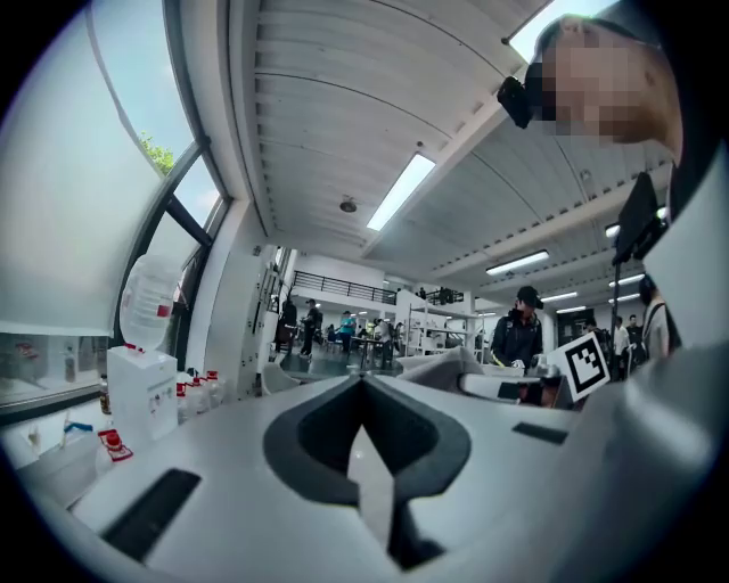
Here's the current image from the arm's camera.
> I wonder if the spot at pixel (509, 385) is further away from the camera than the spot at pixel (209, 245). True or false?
False
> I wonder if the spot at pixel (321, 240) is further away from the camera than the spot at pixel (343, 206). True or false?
True
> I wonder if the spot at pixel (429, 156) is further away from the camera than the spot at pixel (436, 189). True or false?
False
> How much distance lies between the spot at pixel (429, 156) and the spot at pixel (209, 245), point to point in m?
2.61 meters
